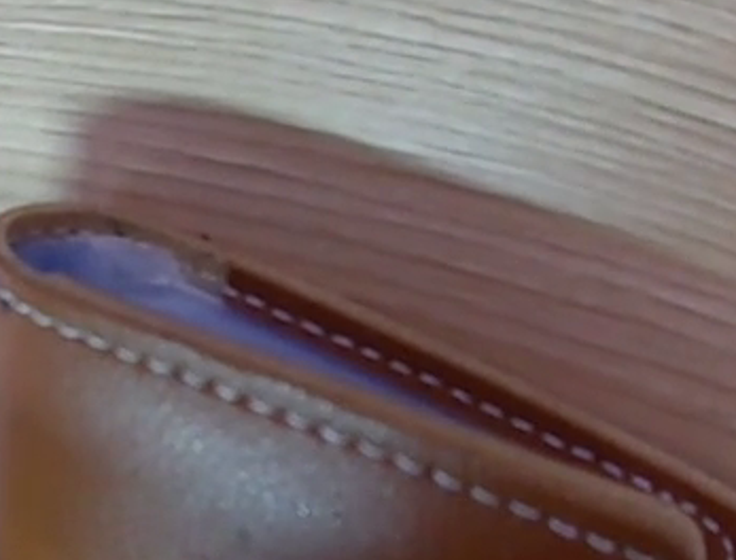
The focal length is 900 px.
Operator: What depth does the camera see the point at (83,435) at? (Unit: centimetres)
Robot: It's roughly 7.9 cm from the lens.
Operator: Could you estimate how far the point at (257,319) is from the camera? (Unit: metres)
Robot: Depth: 0.080 m.
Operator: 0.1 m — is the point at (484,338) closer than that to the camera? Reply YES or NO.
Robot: YES.
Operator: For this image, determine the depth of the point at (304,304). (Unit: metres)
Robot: The depth is 0.080 m.
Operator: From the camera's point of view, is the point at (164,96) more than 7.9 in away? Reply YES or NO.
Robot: NO.
